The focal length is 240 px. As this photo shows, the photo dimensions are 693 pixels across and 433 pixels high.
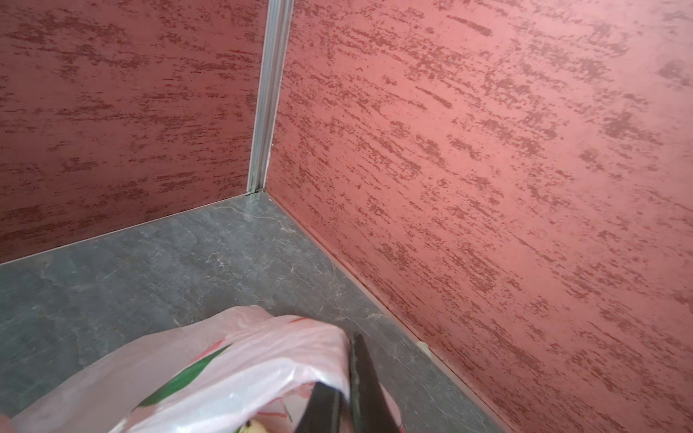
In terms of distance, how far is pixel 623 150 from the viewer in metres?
0.264

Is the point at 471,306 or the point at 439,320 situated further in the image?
the point at 439,320

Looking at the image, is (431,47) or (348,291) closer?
(431,47)

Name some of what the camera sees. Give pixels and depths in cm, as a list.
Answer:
- red back wall [487, 188]: 35.6 cm

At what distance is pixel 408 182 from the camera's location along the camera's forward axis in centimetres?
43.2

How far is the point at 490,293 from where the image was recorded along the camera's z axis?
1.305ft

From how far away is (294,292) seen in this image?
1.595ft

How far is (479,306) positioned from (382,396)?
42.9 cm

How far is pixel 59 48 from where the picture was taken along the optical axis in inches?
12.65

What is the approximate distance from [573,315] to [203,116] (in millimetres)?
710

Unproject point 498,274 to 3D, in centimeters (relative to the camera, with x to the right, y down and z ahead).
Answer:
(24.4, 9.5, 38.1)

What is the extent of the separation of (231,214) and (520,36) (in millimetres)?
597

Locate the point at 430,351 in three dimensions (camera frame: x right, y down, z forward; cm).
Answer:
(17.6, 26.5, 49.0)

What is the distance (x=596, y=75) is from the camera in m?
0.261

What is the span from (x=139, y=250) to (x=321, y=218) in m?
0.359

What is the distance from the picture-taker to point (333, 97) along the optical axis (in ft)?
1.587

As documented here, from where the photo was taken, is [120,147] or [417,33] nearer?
[417,33]

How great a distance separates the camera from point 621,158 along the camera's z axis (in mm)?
266
